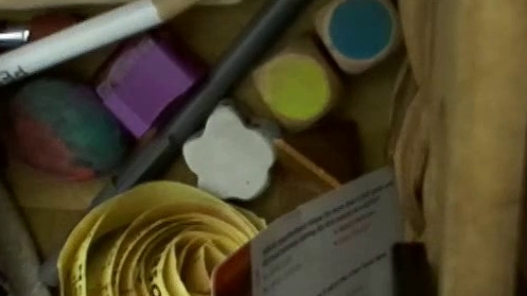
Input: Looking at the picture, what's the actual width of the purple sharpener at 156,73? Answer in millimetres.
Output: Approximately 28 millimetres.
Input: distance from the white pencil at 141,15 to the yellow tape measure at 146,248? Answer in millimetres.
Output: Best guess: 65 millimetres.
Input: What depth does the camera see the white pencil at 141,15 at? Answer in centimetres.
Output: Roughly 21.7 centimetres.
